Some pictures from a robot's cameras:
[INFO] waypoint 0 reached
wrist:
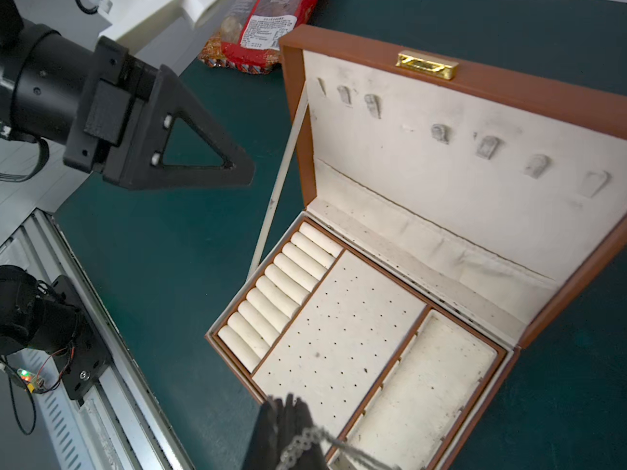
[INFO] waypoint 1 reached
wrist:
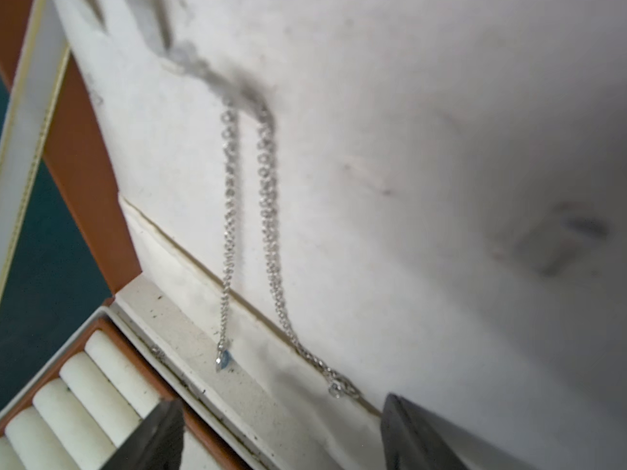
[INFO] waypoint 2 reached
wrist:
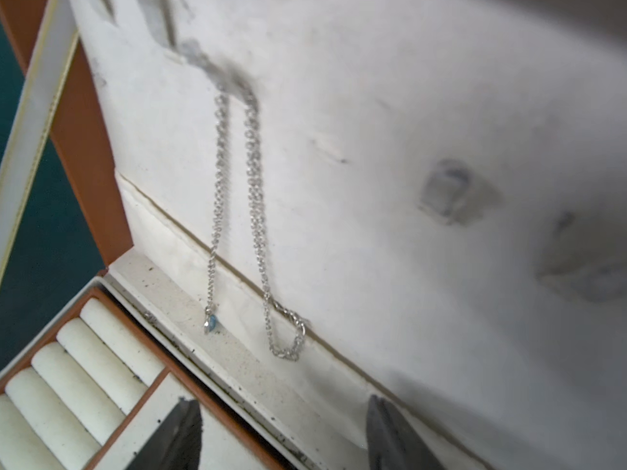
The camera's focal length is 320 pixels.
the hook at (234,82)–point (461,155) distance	5.3cm.
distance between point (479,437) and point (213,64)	12.0cm.
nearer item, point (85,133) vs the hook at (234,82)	The hook at (234,82).
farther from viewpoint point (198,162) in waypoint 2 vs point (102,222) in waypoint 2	Point (102,222) in waypoint 2.
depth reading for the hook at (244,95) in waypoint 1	6.1cm.
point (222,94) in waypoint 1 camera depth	6.3cm.
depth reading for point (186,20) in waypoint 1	5.8cm.
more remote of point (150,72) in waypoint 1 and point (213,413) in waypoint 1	Point (213,413) in waypoint 1.
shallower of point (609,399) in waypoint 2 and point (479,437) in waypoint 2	Point (609,399) in waypoint 2.
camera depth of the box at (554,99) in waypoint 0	17.9cm.
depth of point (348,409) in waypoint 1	10.6cm.
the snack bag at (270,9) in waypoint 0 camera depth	59.1cm.
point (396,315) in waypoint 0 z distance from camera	30.1cm.
